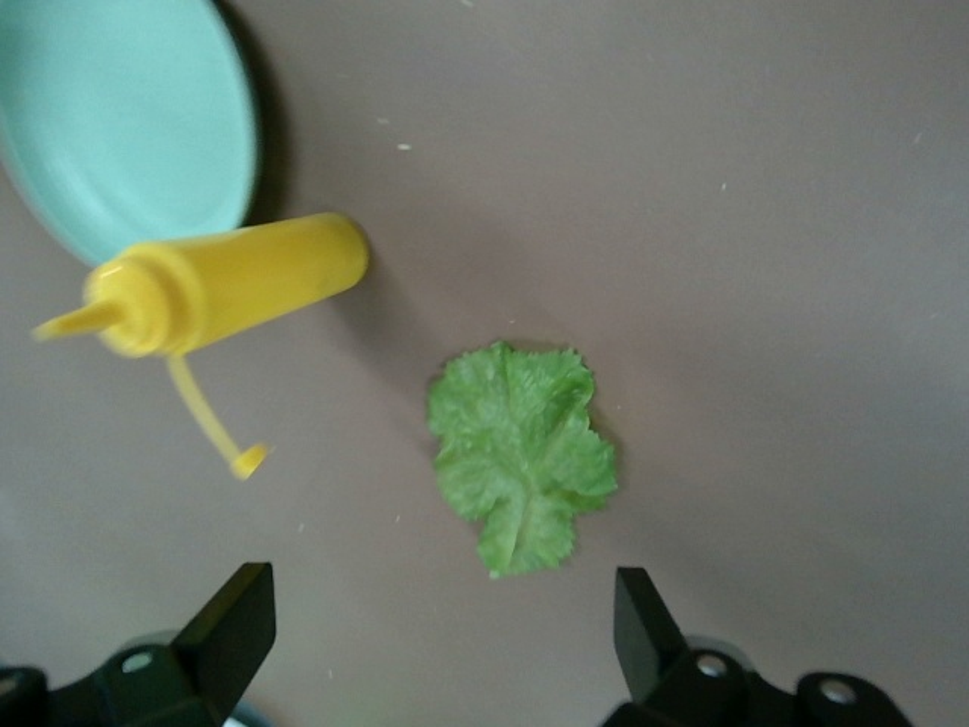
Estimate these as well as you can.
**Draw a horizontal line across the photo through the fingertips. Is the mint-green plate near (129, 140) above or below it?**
above

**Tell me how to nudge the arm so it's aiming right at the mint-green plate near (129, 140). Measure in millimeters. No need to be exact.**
left 219 millimetres and up 180 millimetres

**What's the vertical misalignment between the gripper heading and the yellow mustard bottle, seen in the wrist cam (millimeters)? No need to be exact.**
up 78 millimetres

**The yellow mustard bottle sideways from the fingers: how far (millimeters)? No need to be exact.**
left 112 millimetres

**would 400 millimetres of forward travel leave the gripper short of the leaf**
no

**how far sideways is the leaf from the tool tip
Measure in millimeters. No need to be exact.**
right 33 millimetres

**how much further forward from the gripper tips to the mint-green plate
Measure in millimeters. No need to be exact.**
235 millimetres

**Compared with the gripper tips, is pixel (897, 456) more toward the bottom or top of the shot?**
top

